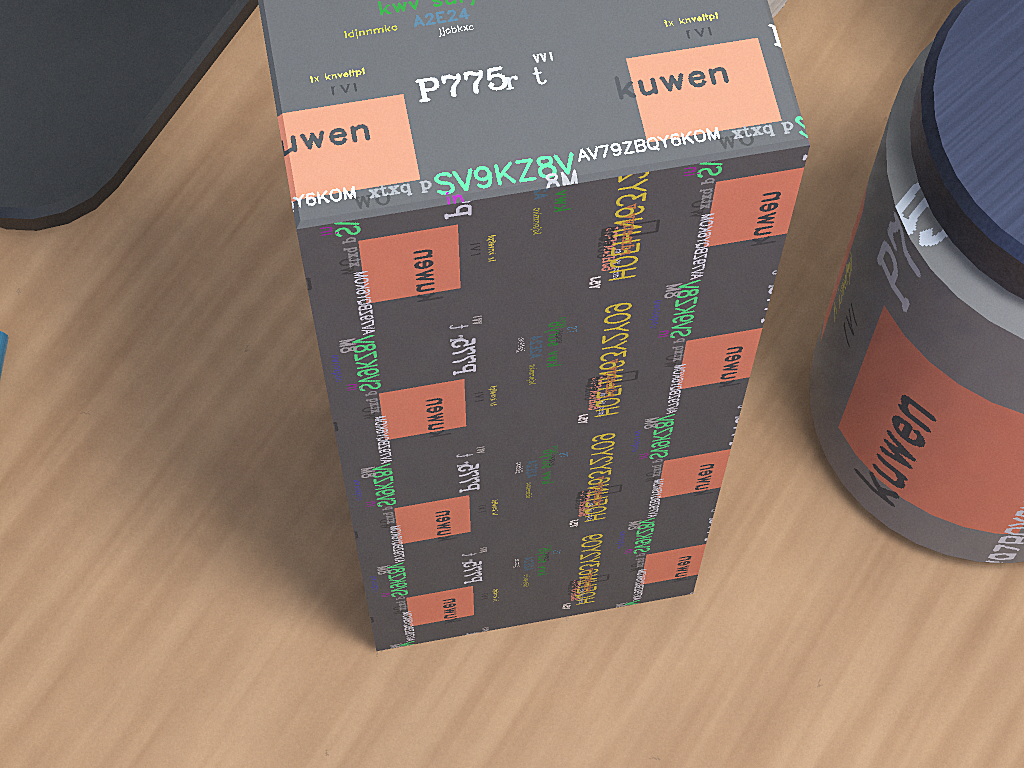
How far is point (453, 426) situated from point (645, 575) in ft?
0.36

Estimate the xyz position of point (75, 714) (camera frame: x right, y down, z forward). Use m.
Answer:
(-0.100, 0.076, 0.464)

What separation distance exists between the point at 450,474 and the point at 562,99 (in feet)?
0.34

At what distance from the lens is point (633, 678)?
469 millimetres

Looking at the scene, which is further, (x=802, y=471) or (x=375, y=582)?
(x=802, y=471)

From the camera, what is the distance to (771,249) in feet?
1.06

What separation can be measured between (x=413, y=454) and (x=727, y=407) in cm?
5.9

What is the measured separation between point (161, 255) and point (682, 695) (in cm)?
17.2

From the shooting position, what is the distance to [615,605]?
0.47m

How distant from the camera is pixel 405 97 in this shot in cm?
29.7

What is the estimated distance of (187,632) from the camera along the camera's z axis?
1.551ft

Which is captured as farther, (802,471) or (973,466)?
(802,471)

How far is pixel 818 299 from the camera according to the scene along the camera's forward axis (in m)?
0.51

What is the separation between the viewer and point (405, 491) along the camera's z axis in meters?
0.39

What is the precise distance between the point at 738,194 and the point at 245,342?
225 millimetres

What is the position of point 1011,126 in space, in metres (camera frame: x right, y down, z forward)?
(0.092, -0.047, 0.373)

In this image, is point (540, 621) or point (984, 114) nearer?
point (984, 114)

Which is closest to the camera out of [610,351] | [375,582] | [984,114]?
[610,351]

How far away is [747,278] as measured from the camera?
0.33 metres

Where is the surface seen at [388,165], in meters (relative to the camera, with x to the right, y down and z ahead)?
(-0.018, -0.032, 0.292)

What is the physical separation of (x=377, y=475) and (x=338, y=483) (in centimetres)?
11.5

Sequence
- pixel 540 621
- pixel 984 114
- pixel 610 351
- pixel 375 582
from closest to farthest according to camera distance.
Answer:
1. pixel 610 351
2. pixel 984 114
3. pixel 375 582
4. pixel 540 621

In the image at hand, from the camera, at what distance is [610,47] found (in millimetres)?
301
